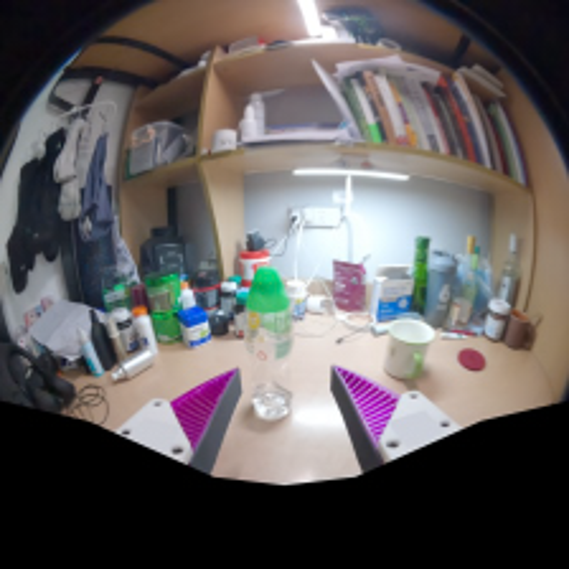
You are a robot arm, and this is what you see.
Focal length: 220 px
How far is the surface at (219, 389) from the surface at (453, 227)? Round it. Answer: 97 cm.
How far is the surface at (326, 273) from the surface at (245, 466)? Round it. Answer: 74 cm.
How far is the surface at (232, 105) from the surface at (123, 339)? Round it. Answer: 76 cm.
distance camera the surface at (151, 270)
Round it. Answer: 64 cm.
